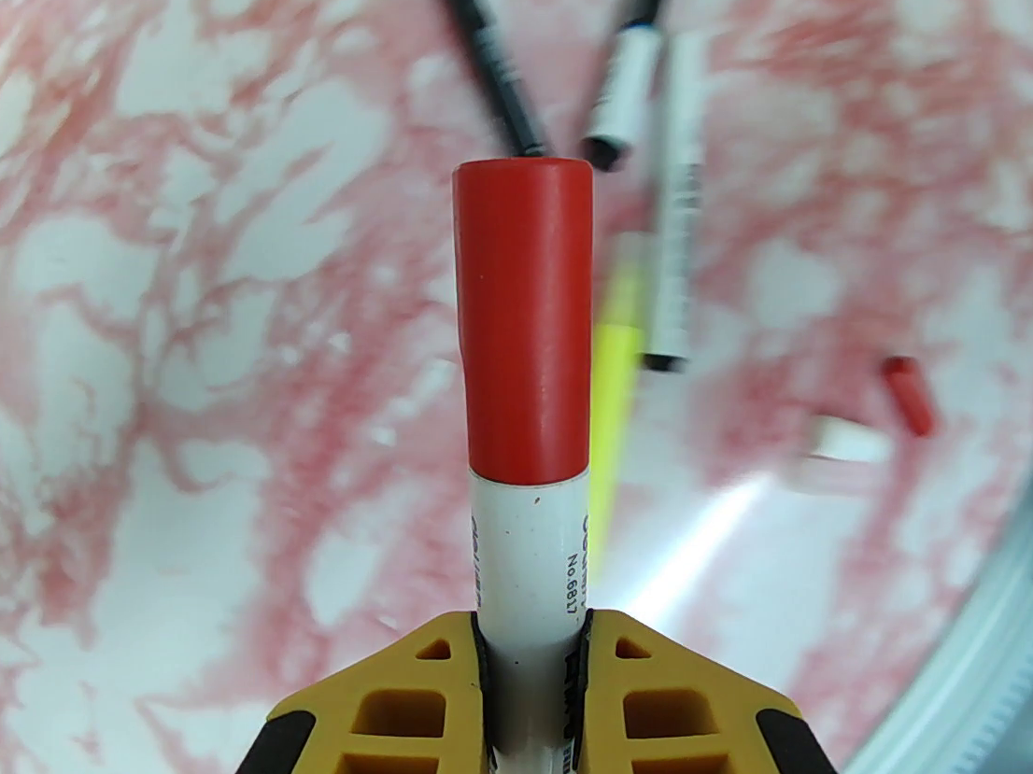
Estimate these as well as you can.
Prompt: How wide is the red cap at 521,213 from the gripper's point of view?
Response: I'd put it at 0.015 metres.

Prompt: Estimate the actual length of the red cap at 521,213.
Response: About 0.037 metres.

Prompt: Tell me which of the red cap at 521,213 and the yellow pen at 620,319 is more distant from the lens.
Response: Probably the yellow pen.

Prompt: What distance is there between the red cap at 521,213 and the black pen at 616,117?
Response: 0.179 metres

